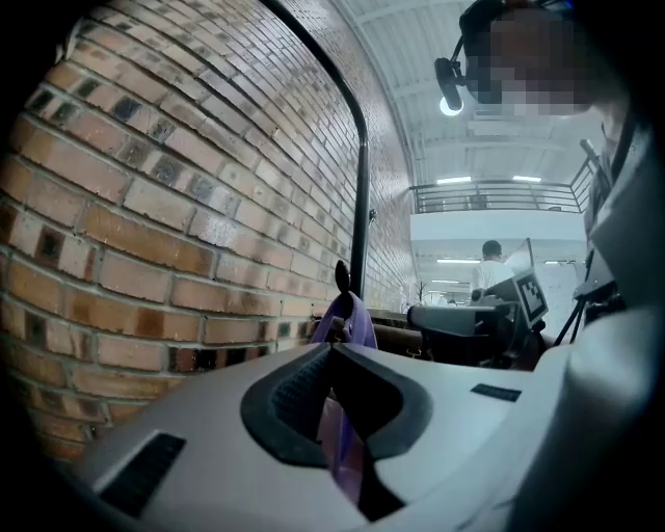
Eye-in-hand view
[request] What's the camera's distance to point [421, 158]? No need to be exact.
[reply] 413 centimetres
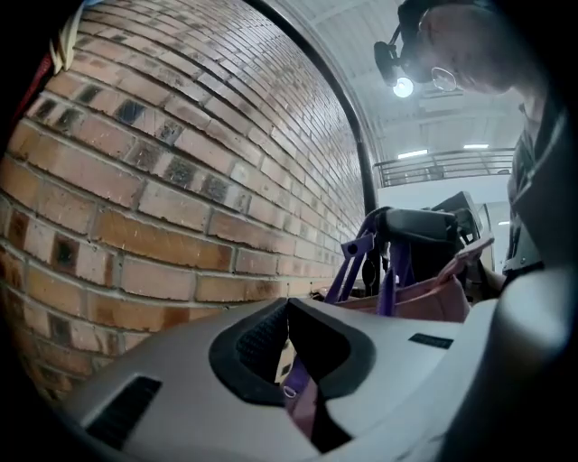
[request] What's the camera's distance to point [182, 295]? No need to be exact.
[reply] 18 centimetres
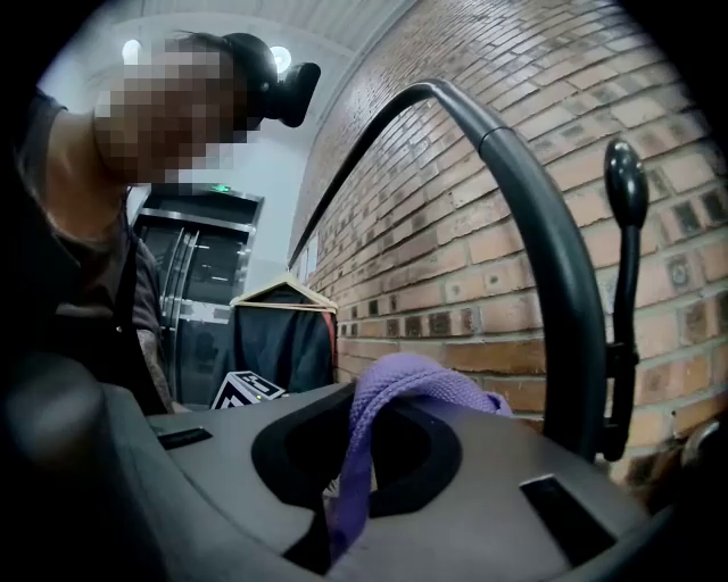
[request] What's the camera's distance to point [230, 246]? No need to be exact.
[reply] 207 centimetres
